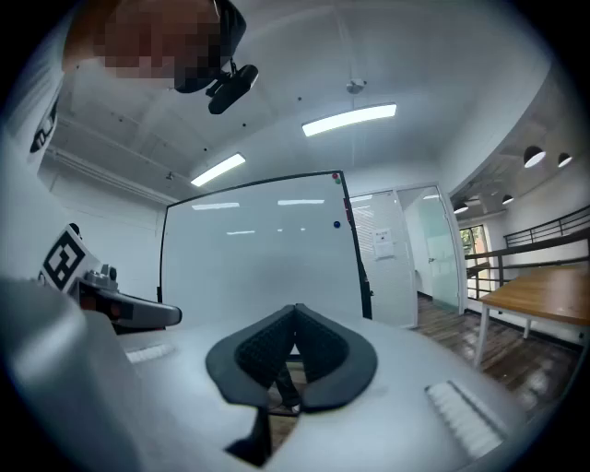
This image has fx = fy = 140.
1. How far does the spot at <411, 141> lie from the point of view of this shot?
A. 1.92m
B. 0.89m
A
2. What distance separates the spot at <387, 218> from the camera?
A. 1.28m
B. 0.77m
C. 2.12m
C
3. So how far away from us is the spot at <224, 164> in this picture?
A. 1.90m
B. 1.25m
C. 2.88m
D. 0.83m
A
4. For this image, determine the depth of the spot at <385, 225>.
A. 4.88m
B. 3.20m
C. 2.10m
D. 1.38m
C
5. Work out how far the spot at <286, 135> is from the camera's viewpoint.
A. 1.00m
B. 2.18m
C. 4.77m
B
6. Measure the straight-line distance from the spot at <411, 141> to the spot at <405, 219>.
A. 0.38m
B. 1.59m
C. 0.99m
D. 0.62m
B
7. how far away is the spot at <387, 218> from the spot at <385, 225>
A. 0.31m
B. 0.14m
B
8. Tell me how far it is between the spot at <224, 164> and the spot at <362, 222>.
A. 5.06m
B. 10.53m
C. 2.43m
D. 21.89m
C
